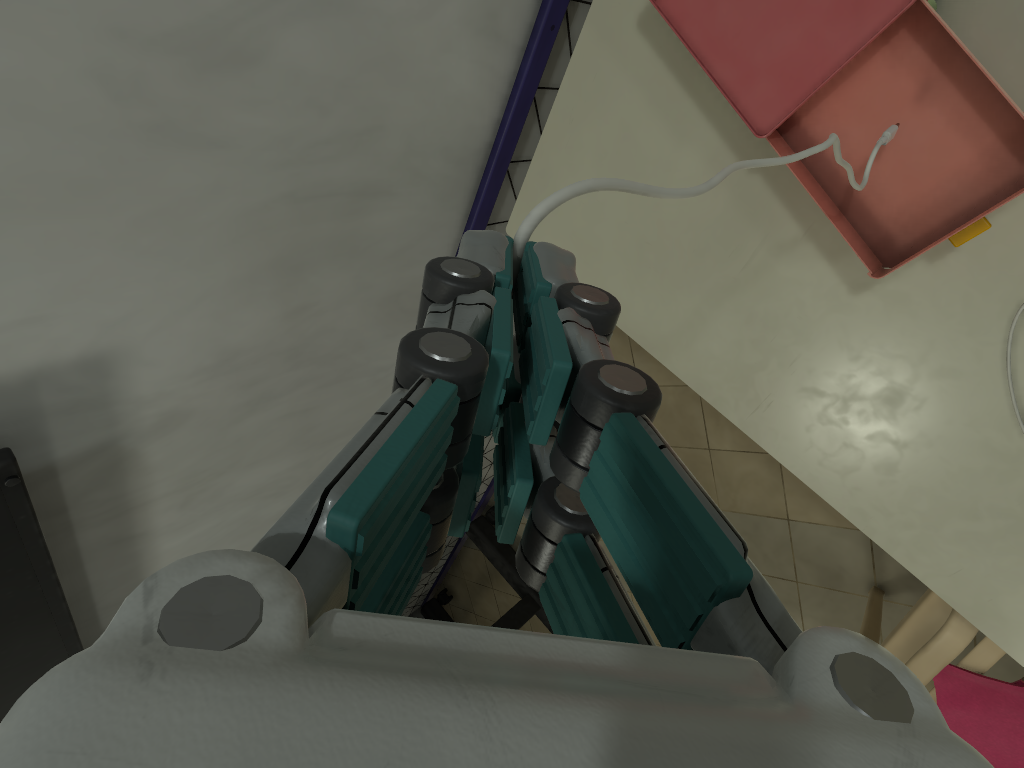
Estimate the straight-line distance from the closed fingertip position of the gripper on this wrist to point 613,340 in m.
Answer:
1.60

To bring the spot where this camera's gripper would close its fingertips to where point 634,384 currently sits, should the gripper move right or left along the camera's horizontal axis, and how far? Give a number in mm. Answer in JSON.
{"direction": "right", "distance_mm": 23}

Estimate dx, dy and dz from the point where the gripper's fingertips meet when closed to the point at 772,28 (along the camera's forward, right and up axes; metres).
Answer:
(0.354, 0.229, 0.300)

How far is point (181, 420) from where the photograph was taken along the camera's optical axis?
2.709 ft

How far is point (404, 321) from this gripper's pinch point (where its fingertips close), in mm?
928

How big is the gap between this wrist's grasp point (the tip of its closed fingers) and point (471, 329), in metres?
0.04

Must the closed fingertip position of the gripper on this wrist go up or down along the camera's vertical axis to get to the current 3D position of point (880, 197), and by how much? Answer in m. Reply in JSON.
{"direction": "up", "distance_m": 0.161}

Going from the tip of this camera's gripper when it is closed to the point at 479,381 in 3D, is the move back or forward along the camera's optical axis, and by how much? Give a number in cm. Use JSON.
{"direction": "back", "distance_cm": 5.6}

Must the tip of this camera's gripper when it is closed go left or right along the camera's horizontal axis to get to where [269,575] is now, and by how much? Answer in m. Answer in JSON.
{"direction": "left", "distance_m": 0.019}

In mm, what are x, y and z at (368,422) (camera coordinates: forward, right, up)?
(83, -21, -5)

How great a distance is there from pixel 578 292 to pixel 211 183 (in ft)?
2.04

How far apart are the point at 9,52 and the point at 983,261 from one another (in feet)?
2.71

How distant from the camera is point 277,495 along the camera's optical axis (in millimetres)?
1164

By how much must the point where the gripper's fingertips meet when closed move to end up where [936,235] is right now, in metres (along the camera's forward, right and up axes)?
(0.362, 0.377, 0.122)

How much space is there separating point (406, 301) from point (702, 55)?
2.013 feet

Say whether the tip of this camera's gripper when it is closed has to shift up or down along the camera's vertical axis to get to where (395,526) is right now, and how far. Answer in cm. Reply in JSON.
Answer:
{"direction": "down", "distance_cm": 2.8}

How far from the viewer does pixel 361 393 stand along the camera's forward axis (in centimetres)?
111.9

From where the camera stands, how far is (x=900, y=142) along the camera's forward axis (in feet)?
1.66

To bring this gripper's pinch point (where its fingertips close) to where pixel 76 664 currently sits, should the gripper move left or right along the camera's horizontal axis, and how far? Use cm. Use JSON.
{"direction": "left", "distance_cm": 2.9}

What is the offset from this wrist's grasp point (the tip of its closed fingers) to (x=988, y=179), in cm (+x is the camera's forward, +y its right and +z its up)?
(32.7, 39.5, 15.9)
